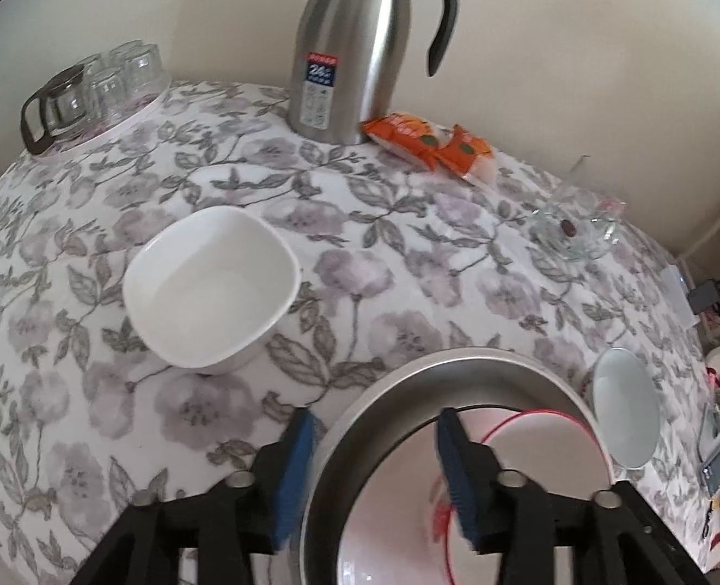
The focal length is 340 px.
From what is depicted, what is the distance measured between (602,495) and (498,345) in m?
0.23

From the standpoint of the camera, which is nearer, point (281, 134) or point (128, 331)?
point (128, 331)

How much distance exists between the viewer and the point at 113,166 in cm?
31.7

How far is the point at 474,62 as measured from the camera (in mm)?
388

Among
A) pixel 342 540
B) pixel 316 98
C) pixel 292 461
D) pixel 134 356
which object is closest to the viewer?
pixel 292 461

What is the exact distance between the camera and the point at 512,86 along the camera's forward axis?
1.317 feet

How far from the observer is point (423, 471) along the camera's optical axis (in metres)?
0.16

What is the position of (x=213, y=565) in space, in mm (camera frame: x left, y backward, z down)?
(29, -43, 50)

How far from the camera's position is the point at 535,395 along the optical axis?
203 mm

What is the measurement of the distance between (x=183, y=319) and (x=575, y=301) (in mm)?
394

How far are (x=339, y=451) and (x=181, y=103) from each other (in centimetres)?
52.8

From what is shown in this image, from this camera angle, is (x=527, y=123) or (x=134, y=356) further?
(x=527, y=123)

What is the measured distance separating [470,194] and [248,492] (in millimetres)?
382

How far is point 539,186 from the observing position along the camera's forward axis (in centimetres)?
43.8

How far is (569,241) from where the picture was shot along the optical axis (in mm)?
337

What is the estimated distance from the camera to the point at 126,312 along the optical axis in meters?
0.23

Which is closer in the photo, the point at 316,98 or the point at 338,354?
the point at 338,354

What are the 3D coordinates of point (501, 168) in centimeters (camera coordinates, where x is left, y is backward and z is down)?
(-20.3, -43.4, -18.6)

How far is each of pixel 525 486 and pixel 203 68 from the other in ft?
2.19

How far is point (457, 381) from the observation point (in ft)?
0.62

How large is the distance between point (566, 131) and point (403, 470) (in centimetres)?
55.5

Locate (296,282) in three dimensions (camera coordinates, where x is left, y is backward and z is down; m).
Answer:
(0.038, -0.201, -0.006)

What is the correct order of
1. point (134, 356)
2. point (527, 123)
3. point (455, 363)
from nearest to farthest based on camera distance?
point (455, 363), point (134, 356), point (527, 123)
